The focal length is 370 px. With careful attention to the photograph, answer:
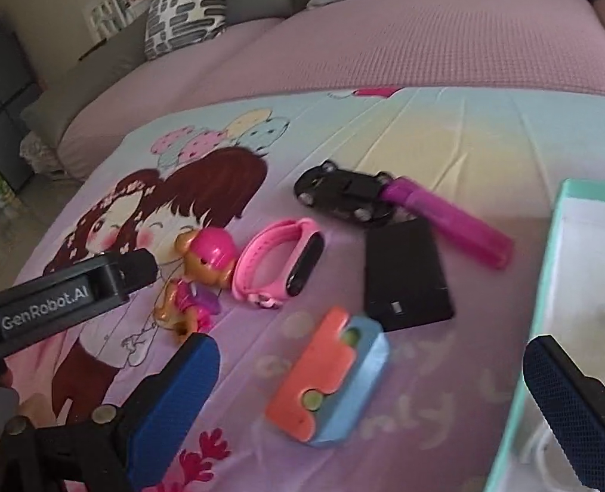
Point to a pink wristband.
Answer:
(280, 264)

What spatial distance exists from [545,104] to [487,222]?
0.146 meters

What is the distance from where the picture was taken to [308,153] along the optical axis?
0.308m

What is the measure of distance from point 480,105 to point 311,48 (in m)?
0.349

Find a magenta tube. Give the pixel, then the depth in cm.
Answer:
[448, 228], 19.0 cm

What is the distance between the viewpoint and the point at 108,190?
0.433m

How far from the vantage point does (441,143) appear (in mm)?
254

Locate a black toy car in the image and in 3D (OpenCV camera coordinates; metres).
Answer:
(346, 193), at (0.028, -0.033, 0.230)

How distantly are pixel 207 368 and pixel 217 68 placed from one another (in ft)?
2.244

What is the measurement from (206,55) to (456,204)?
84.5cm

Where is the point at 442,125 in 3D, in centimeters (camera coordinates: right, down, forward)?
(11.1, -9.7, 26.9)

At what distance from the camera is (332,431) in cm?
15.2

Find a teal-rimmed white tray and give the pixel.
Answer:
(558,261)

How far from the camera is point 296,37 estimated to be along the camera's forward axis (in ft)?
1.931

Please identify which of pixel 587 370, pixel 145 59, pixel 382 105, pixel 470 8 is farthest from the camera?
pixel 145 59

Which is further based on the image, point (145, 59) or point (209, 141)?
point (145, 59)

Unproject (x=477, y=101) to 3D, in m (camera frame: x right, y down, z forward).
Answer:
(0.149, -0.126, 0.276)

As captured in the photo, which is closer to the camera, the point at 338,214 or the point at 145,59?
the point at 338,214

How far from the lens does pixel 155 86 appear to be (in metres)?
0.818

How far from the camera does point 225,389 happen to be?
20.2cm

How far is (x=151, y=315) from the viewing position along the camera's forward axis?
0.873 ft

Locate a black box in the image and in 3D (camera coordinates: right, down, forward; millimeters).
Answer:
[406, 277], at (50, 15, 172)

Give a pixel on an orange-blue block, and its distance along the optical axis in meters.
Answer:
(329, 377), 0.166 meters
